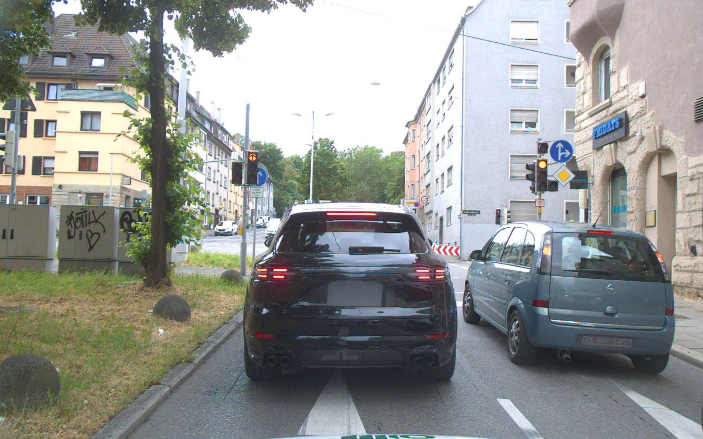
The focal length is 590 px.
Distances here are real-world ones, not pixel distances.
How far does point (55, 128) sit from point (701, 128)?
165 feet

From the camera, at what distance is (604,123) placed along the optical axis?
52.3 feet

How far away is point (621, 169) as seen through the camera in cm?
1609

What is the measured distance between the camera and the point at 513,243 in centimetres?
656

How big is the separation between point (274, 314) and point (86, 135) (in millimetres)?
46662

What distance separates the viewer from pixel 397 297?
477cm

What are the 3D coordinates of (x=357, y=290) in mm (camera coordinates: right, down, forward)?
(0, 585, 4888)

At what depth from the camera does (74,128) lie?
152ft

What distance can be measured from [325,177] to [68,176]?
990 inches

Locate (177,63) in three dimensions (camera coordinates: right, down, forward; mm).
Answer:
(-2990, -2411, 9796)

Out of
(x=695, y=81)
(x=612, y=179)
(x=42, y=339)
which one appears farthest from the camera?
(x=612, y=179)

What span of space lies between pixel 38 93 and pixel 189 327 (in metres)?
5.43

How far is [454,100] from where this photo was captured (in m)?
40.7

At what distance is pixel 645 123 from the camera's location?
13.9 m

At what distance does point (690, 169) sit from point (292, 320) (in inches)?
410

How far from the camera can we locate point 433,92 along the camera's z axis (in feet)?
167

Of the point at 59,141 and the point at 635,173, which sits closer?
the point at 635,173

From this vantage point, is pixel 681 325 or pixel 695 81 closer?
pixel 681 325

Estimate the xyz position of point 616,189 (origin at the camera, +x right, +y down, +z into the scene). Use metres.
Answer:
(7.14, -0.69, 16.28)

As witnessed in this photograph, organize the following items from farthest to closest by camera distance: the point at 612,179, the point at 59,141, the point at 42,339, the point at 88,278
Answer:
the point at 59,141
the point at 612,179
the point at 88,278
the point at 42,339

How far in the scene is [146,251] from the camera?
999 centimetres

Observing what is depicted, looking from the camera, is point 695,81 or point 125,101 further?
point 125,101

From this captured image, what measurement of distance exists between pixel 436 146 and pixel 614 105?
3387 centimetres
